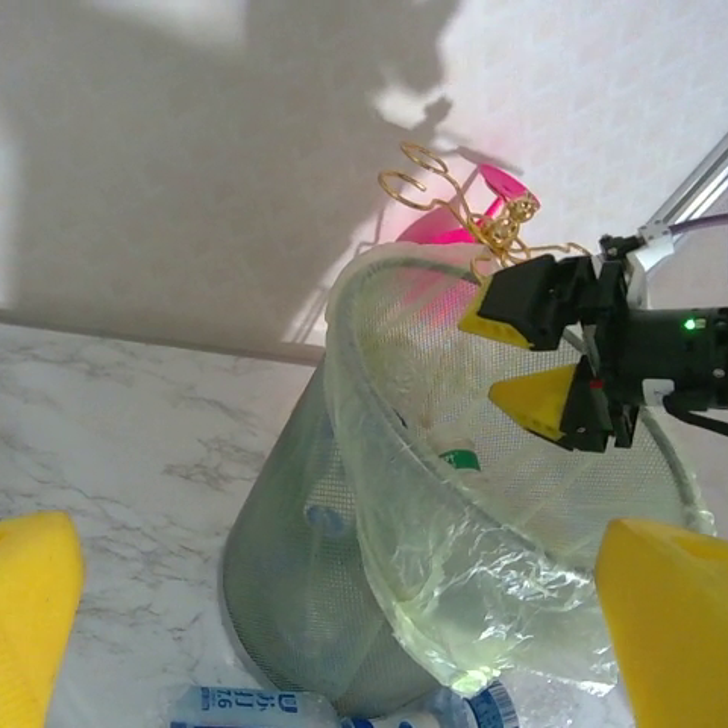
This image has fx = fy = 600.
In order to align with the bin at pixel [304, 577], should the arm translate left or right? Left.
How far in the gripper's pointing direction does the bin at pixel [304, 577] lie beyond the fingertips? 7.8 in.
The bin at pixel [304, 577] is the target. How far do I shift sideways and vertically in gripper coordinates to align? Left by 0.9 in, then down by 9.4 in.
